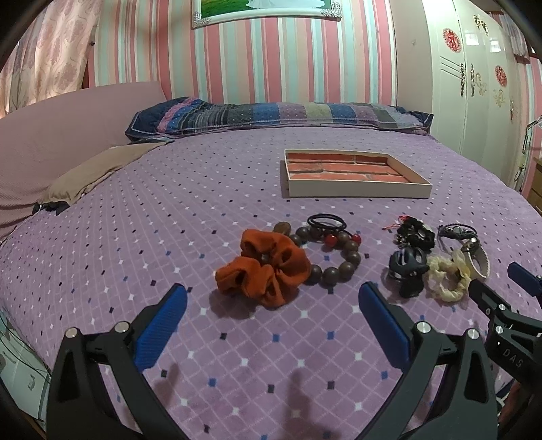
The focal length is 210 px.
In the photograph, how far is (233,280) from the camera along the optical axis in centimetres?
17.7

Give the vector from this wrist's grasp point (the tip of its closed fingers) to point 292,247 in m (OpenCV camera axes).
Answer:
(0.020, -0.011, 0.067)

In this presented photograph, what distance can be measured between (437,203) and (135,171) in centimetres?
94.0

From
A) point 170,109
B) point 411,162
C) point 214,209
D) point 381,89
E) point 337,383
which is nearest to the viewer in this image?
point 337,383

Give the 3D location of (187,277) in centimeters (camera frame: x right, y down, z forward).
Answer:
(-10.1, 6.6, 23.1)

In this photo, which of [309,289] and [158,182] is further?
[158,182]

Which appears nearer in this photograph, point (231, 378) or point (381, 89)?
point (231, 378)

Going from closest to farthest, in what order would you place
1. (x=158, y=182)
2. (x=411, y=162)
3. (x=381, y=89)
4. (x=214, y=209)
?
(x=214, y=209), (x=158, y=182), (x=411, y=162), (x=381, y=89)

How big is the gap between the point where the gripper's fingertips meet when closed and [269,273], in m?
0.064

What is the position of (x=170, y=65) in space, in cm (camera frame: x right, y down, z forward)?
(-97.6, -151.7, 142.2)

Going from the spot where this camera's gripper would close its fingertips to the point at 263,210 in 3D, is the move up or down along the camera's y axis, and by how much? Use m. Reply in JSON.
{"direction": "up", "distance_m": 0.054}

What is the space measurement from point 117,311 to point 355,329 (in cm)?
26.6

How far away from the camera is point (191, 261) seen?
0.828 feet

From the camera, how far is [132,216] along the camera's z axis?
0.359m

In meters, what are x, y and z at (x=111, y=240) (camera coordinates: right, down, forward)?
(-0.284, 0.033, 0.290)

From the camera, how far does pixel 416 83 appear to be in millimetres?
1092

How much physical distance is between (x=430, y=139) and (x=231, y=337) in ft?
5.025

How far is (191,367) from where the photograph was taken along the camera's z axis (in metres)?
0.149

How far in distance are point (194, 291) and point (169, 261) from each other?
0.213 ft

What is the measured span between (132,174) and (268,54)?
1576 millimetres

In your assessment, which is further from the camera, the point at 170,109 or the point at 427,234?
the point at 170,109

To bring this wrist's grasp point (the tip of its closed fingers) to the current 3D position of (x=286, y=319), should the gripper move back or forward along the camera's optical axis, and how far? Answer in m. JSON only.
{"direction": "forward", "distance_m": 0.058}

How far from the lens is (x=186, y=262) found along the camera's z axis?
0.818 ft

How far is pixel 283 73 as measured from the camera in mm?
1492

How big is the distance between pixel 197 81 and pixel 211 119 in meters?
0.813

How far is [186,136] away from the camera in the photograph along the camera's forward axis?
3.916 ft

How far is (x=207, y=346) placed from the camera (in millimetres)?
167
